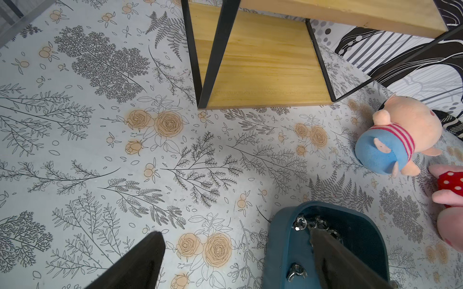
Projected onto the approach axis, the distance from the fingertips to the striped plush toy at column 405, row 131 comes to twenty-two centimetres.
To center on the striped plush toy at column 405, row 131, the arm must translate right.
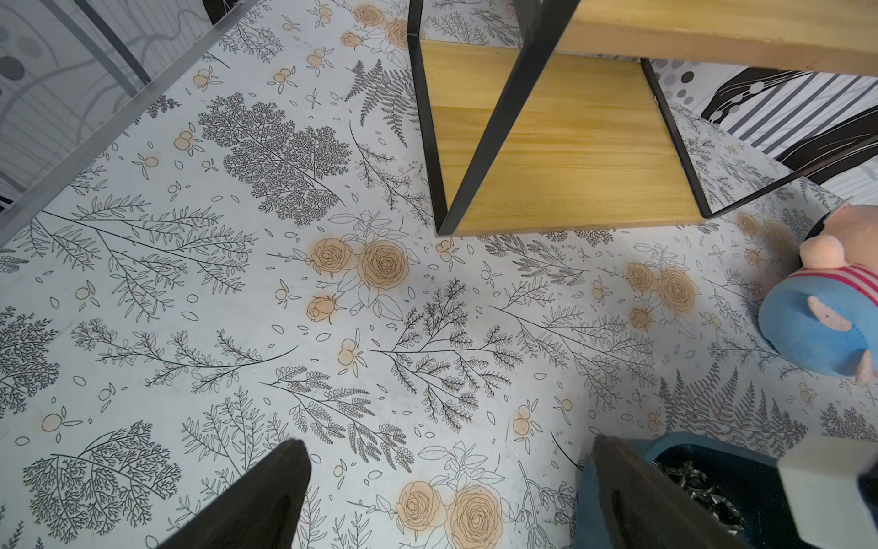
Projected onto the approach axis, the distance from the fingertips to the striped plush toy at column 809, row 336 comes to sixteen centimetres.
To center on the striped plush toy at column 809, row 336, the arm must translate right.
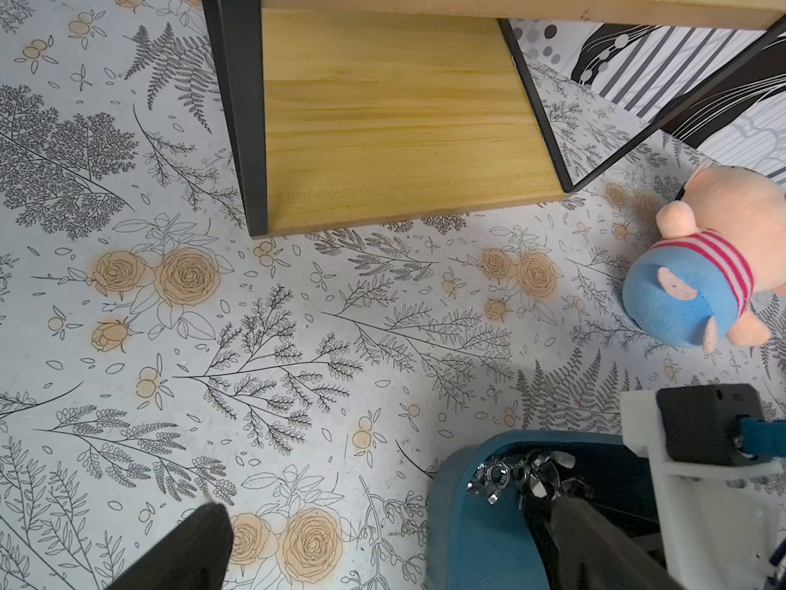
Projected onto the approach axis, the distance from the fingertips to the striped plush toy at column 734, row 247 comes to twenty-three centimetres.
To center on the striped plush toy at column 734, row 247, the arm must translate right.
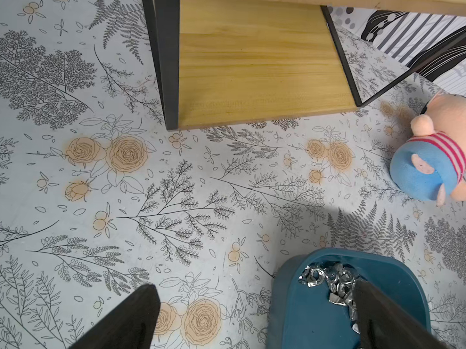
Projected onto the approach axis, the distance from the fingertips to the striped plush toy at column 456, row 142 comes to twenty-three centimetres.
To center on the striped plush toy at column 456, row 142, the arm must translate right.
